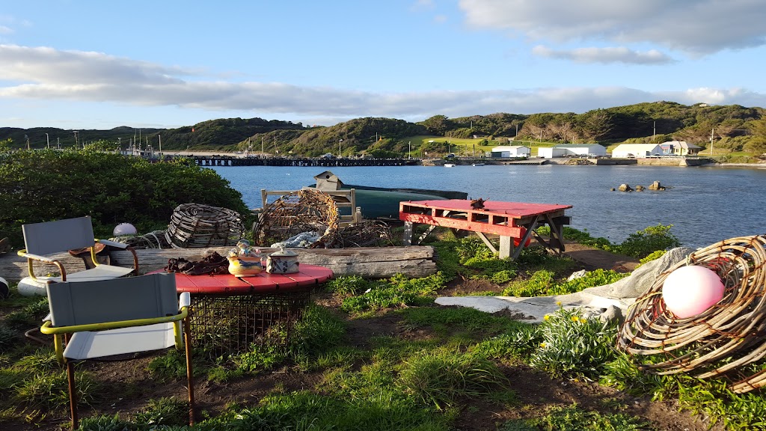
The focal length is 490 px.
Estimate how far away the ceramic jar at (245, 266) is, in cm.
477.3
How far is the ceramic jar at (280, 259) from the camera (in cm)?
500.4
